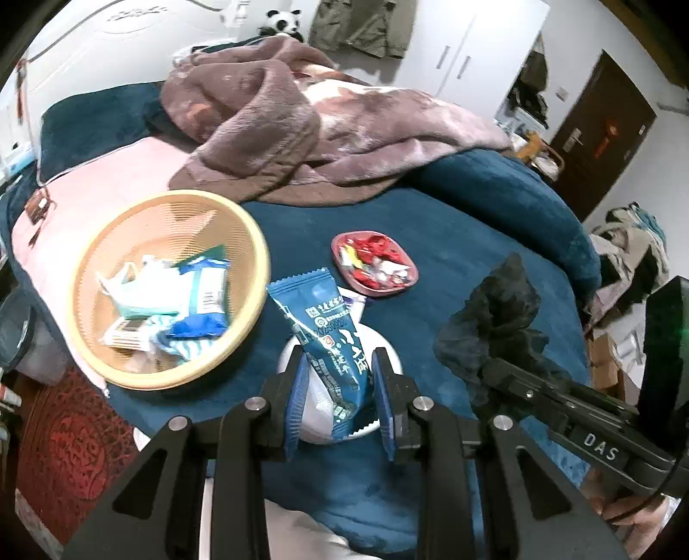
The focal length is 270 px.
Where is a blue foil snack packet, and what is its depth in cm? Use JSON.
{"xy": [309, 300], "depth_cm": 11.7}
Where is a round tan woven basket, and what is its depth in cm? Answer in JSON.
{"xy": [178, 224], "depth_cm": 34.6}
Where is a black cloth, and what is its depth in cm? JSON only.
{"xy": [496, 318], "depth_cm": 14.5}
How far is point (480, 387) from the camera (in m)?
0.146
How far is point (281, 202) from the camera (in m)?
0.522
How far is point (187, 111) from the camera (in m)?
0.477
